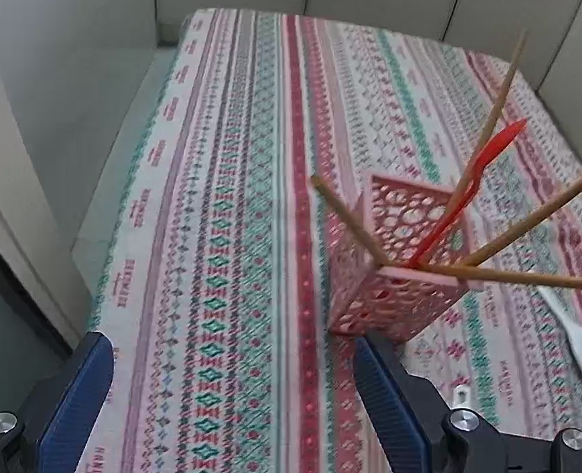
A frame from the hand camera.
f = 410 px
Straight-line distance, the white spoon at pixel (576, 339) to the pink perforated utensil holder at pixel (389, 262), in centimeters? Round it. Around 27 cm, point to point.
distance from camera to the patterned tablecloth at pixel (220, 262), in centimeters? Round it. 32 cm, roughly.
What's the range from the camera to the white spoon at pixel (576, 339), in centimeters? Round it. 33 cm from the camera.
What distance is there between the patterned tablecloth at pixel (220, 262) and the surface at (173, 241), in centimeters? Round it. I'd say 4 cm.
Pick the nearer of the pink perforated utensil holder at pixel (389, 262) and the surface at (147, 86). The pink perforated utensil holder at pixel (389, 262) sits closer.
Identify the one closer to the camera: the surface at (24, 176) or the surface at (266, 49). The surface at (24, 176) is closer to the camera.
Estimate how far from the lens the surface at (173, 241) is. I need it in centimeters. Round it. Its depth is about 32 cm.
